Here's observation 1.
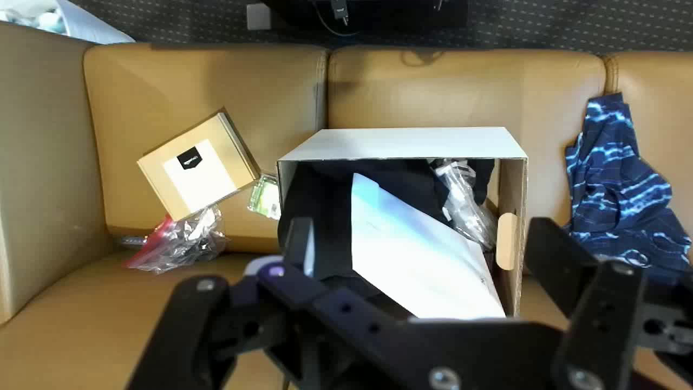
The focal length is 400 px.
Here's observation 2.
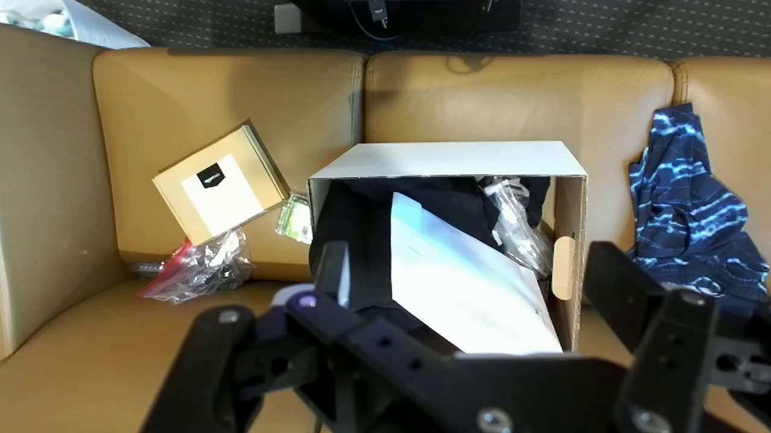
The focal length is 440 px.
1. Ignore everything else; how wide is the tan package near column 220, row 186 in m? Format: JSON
{"estimate_m": 0.170}
